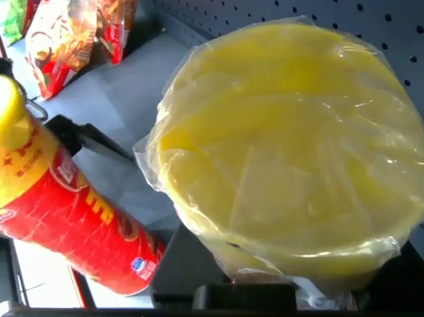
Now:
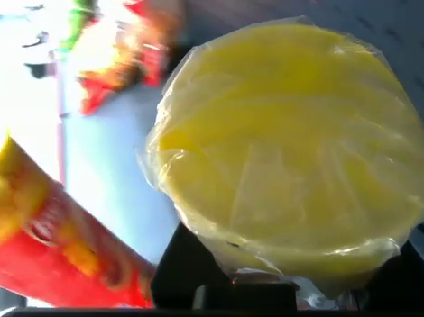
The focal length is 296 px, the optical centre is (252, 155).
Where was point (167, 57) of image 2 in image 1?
[126, 32]
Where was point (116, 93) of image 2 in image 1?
[76, 73]
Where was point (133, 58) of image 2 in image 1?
[95, 36]
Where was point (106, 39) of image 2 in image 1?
[61, 15]
